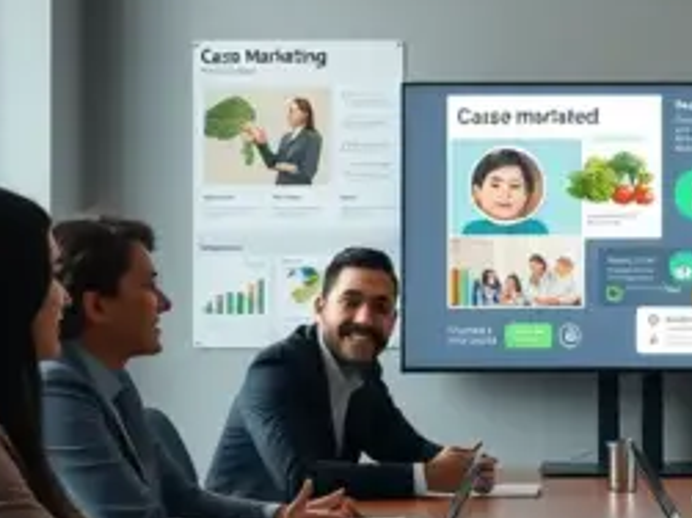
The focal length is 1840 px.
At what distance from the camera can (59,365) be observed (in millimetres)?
3234

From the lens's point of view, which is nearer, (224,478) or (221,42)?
(224,478)

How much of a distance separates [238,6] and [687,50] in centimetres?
162

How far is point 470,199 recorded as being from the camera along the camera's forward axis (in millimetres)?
6296

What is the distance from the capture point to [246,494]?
4527mm

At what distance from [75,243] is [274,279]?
9.91 feet

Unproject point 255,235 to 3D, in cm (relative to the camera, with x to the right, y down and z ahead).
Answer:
(-32, -8, 664)

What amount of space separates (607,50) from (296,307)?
144cm

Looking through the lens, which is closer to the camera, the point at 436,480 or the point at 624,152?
the point at 436,480

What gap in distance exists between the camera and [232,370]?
6.70 m

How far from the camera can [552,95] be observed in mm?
6272

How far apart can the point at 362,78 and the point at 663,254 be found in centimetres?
126

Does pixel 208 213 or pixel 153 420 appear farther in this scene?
pixel 208 213

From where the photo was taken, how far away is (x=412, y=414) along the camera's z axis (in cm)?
661

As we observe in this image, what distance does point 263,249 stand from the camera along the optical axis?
6.63 meters

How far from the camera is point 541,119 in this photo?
628 centimetres

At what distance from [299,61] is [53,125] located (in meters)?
0.88

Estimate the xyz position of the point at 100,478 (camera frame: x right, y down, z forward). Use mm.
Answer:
(-417, 376, 3211)

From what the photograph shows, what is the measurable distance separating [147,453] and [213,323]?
2849 millimetres

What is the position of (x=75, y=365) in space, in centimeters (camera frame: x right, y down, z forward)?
(-50, 20, 348)

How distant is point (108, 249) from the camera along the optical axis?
365cm
